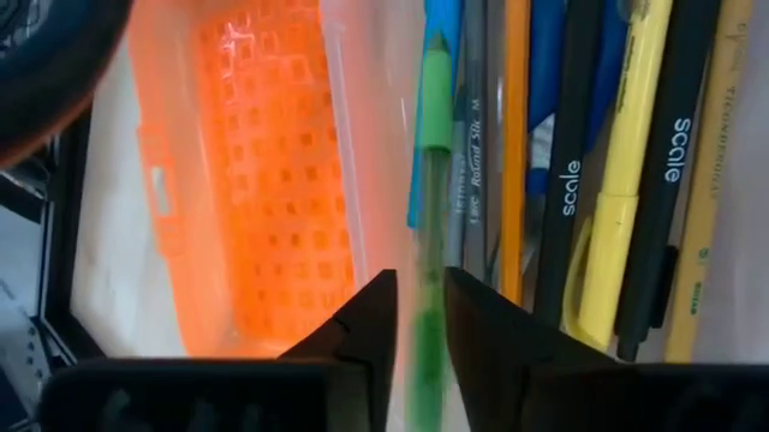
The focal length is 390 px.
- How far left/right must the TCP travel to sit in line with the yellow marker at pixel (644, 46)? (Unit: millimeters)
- 62 millimeters to the right to line up with the yellow marker at pixel (644, 46).
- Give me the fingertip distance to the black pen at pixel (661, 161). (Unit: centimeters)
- The black pen at pixel (661, 161) is 8.0 centimeters away.
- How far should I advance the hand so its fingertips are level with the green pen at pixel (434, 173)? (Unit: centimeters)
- 4.9 centimeters forward.
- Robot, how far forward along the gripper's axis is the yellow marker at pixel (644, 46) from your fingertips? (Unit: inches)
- Approximately 0.9 inches.
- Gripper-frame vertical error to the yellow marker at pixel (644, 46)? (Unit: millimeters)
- The gripper's vertical error to the yellow marker at pixel (644, 46), expressed in its own frame, is 64 millimeters up.
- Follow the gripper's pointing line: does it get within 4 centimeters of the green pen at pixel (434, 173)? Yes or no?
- Yes.
